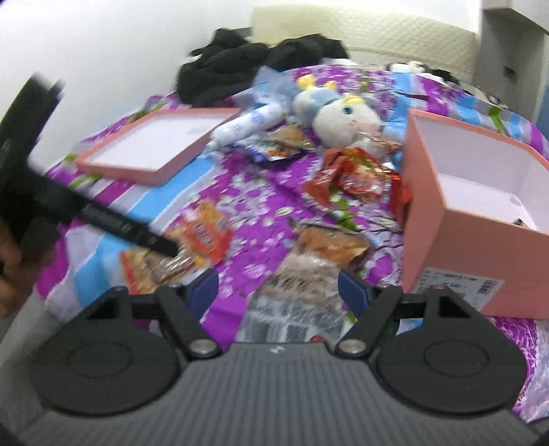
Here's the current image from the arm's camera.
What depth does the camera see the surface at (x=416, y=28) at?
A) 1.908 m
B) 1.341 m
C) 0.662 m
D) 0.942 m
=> B)
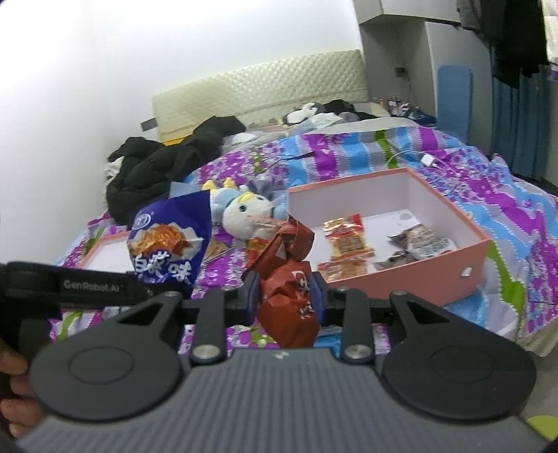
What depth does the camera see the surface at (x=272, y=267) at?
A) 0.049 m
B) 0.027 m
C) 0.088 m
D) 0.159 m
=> D)
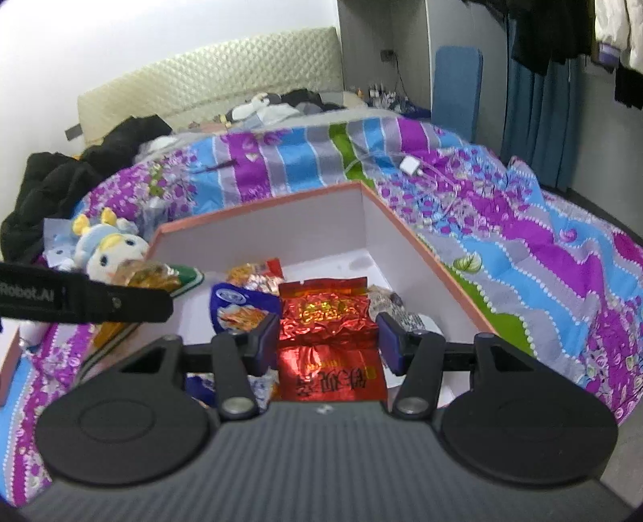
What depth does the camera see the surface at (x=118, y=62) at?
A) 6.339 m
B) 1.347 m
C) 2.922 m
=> B)
